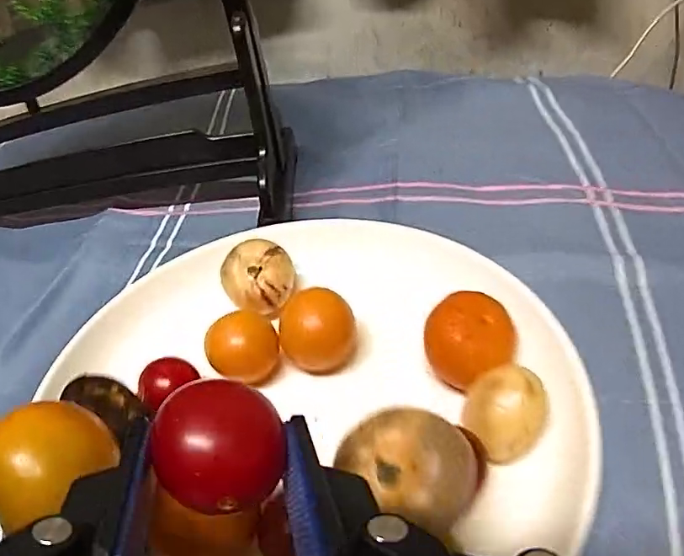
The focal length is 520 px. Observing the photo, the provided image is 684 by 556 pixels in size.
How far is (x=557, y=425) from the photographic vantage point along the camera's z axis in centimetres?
20.0

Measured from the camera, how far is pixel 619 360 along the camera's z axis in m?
0.231

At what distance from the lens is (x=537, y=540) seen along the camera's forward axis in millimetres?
167

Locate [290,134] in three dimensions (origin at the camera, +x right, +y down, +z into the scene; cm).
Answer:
(-4.0, -11.9, 41.8)

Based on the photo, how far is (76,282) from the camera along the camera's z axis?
1.066ft

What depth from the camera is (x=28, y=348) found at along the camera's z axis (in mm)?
274

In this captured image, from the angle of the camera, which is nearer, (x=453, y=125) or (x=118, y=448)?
(x=118, y=448)

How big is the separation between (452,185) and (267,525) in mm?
253

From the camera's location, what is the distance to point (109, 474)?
8.7 centimetres

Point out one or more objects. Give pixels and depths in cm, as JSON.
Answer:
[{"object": "red fruit", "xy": [217, 446], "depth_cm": 9.9}, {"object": "tan fruit", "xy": [406, 468], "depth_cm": 14.4}, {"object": "mandarin", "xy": [468, 336], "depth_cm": 22.0}, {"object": "white plate", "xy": [556, 341], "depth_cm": 21.9}]

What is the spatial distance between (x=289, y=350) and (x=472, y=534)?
118 millimetres

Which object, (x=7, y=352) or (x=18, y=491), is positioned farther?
(x=7, y=352)

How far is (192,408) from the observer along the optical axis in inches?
4.10

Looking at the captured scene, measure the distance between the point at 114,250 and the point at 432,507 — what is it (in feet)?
0.994

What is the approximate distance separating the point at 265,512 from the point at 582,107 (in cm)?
40.5

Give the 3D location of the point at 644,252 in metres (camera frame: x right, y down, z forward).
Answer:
(0.185, -0.017, 0.275)

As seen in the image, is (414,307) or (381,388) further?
(414,307)

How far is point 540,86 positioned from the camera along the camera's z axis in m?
0.435
